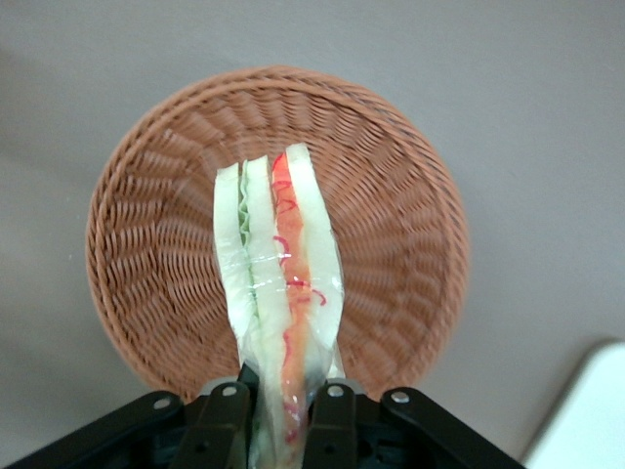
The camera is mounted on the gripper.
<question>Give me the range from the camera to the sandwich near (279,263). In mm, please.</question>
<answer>150 millimeters</answer>
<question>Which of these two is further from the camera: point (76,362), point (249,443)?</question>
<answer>Point (76,362)</answer>
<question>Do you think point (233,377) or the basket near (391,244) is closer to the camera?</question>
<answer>Point (233,377)</answer>
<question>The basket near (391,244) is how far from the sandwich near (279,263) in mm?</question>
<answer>196 millimeters</answer>
